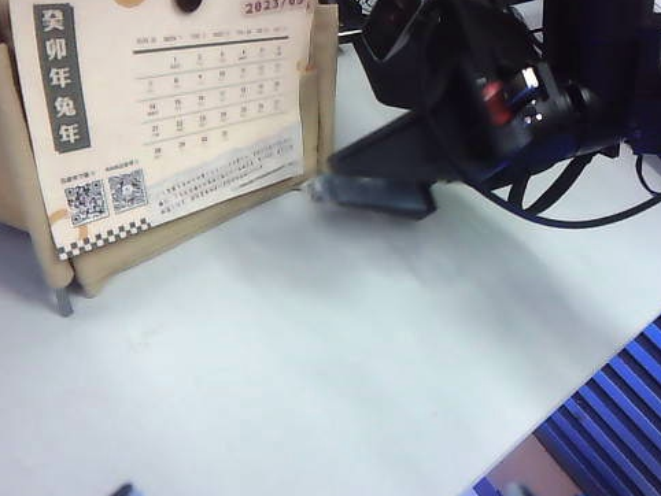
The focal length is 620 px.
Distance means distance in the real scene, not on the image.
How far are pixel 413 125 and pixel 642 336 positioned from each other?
895mm

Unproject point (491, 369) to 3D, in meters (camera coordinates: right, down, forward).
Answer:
(0.098, 0.074, 0.374)

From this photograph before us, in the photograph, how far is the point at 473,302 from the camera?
1.343 feet

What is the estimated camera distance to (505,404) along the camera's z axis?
0.360 metres

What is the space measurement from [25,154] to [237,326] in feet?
0.426

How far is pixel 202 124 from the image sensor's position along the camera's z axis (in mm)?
327

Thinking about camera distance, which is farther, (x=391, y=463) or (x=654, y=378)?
(x=654, y=378)

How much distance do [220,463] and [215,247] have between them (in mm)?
129

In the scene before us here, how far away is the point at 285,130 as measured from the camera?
0.376m

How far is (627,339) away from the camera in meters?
0.436

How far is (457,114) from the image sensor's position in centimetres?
32.8

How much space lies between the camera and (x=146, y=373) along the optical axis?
304mm

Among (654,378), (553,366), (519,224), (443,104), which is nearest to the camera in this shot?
(443,104)

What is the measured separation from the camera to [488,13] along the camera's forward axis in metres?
0.722

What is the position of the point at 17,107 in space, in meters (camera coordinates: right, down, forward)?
(-0.125, -0.057, 0.263)

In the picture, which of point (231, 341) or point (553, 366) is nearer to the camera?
point (231, 341)

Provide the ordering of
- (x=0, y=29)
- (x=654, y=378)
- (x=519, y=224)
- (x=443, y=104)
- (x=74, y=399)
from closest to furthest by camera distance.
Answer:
(x=0, y=29), (x=74, y=399), (x=443, y=104), (x=519, y=224), (x=654, y=378)

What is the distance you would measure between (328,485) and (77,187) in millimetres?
178

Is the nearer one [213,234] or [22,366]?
[22,366]

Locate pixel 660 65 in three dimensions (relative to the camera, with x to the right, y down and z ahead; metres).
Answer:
(0.176, -0.098, 0.320)

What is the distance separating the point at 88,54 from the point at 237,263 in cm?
14.0

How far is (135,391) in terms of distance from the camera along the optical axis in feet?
0.972

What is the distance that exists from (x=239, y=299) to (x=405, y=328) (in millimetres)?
101
